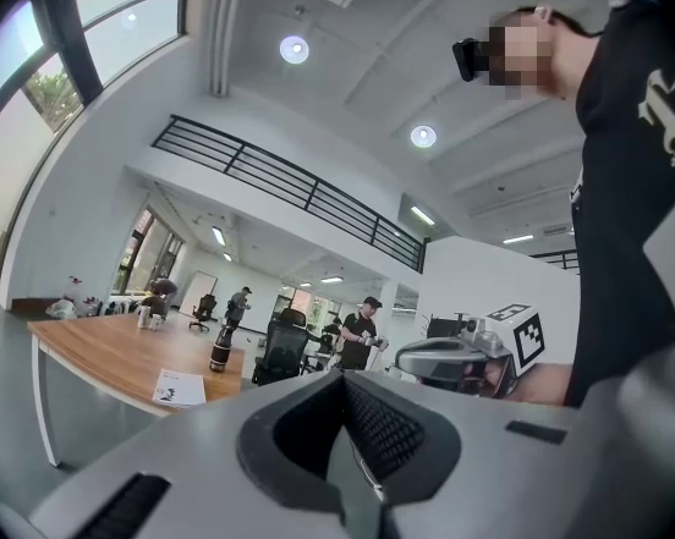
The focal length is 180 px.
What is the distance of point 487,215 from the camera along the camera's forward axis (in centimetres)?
541.3

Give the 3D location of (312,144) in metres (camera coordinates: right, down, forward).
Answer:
(-0.537, -2.681, 3.557)

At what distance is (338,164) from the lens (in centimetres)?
380.2

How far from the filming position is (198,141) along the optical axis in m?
2.50

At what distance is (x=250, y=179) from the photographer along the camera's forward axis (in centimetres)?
289.8

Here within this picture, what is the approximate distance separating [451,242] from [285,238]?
3724mm

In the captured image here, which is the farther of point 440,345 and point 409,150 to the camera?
point 409,150

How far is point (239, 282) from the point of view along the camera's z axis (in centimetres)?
693.7

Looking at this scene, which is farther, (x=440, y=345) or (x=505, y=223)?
(x=505, y=223)

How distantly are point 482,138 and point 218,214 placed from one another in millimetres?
6460

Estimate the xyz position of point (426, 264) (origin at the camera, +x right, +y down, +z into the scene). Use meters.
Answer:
(2.173, -0.134, 4.281)

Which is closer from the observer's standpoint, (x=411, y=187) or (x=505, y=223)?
(x=411, y=187)

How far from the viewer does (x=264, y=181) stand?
9.633 ft

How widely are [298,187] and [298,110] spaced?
202.8 centimetres

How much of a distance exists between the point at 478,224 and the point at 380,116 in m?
5.18

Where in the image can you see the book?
(179, 388)

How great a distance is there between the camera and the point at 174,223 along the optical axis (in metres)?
4.34

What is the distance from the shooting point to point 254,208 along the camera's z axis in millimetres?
2694
